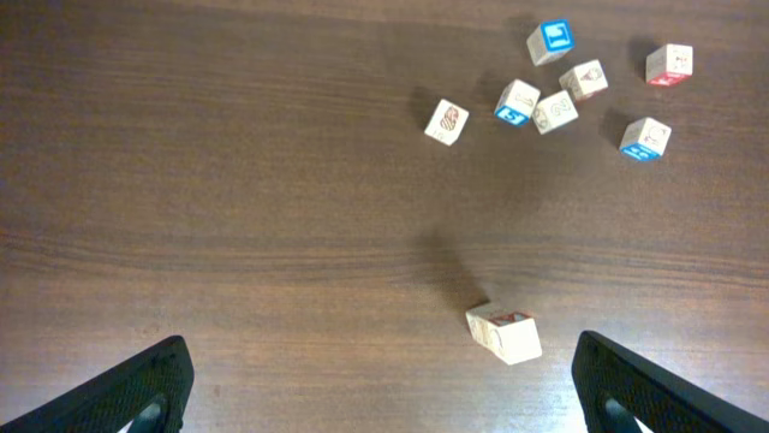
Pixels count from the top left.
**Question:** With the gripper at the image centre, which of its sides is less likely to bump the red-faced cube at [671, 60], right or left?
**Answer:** Left

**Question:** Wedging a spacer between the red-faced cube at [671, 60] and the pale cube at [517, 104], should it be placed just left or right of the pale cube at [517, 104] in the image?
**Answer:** Right

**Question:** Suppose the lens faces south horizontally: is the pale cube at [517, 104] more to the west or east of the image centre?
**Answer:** West

